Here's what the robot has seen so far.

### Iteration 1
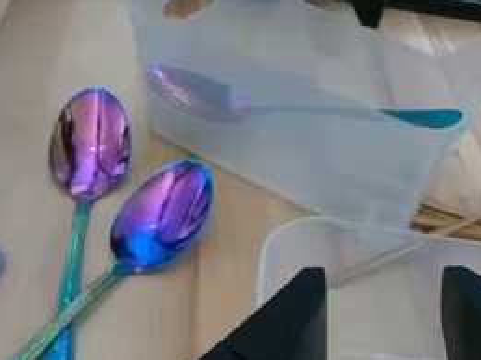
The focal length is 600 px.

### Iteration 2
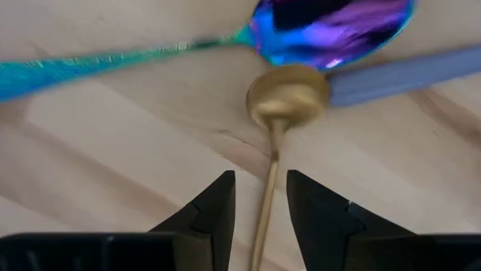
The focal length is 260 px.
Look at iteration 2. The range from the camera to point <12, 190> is 0.146m.
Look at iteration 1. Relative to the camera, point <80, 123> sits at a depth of 0.346m.
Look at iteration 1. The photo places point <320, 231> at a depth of 0.343m.
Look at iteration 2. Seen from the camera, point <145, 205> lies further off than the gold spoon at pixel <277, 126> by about 0.021m.
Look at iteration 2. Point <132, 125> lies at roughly 0.136m from the camera.
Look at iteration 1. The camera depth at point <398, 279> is 0.327m.
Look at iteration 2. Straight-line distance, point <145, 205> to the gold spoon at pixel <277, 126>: 0.090m.
